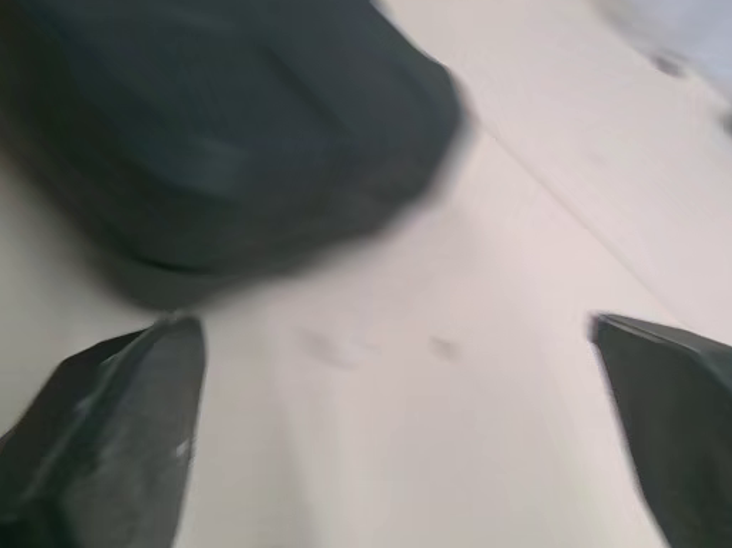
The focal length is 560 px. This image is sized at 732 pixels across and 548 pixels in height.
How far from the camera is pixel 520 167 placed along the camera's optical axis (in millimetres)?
331

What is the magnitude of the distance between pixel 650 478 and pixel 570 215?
261 millimetres

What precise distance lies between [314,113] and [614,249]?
232 millimetres

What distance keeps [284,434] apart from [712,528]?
11.3 centimetres

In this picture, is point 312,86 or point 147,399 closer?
point 147,399

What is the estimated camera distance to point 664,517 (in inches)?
3.05

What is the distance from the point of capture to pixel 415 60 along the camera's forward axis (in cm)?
20.2

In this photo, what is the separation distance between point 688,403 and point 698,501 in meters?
0.012

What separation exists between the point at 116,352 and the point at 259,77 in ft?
0.331

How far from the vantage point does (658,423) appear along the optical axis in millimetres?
79

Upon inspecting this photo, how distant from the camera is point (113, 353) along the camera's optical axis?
0.071 metres

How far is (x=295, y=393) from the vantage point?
169 mm

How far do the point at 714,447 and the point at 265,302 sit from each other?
0.142 metres

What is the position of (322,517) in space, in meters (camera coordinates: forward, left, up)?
(0.147, 0.012, -0.066)

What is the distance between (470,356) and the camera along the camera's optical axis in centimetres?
20.4

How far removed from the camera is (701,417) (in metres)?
0.069

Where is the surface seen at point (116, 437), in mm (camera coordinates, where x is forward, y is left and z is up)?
(60, 28, -18)

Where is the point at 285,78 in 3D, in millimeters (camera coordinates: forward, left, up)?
(155, 22, 53)

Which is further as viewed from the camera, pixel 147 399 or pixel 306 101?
pixel 306 101

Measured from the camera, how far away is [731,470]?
63 millimetres
